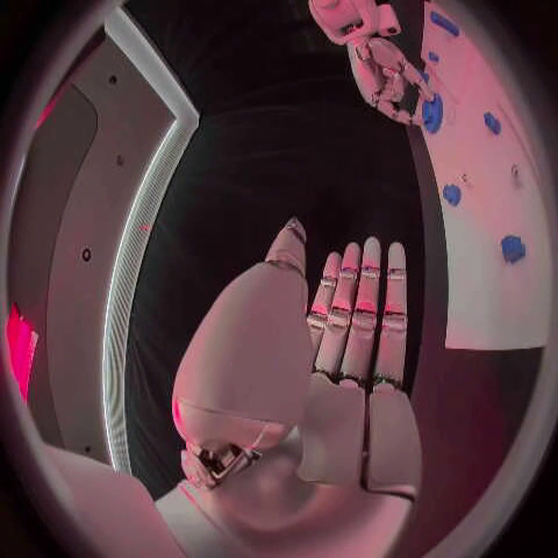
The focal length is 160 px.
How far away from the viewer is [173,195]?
38.62 inches

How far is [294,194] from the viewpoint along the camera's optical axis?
731mm

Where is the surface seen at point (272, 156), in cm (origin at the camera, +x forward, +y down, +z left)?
(81.9, -57.4, 5.1)

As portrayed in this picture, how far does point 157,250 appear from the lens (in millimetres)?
903

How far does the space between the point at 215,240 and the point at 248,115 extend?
2.974ft

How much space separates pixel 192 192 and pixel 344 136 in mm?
1009

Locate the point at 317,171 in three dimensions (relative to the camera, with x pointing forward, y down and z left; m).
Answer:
(0.727, -0.441, -0.186)

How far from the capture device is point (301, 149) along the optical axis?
0.783 metres

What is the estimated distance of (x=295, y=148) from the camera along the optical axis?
0.794 meters

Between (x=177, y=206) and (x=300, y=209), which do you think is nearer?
(x=300, y=209)

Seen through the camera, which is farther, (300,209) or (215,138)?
(215,138)

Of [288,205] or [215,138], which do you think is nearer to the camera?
[288,205]

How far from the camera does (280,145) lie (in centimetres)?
82.5

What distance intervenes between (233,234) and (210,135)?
90.8 centimetres

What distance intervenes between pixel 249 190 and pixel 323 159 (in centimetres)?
42.1

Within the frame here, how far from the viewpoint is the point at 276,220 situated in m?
0.720

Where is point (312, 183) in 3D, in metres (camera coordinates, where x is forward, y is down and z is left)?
(0.722, -0.381, -0.151)

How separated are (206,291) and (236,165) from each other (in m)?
0.637

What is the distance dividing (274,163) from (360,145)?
0.494 m

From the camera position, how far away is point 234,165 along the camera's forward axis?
87.8 centimetres

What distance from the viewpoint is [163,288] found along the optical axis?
2.691 feet
